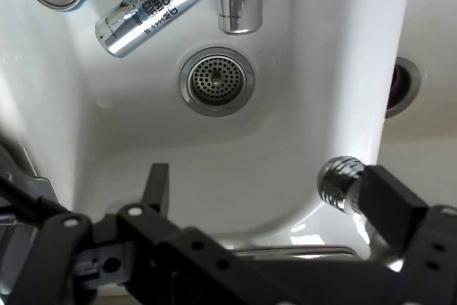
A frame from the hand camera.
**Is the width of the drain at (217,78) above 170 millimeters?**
no

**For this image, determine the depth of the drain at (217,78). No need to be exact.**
549 millimeters

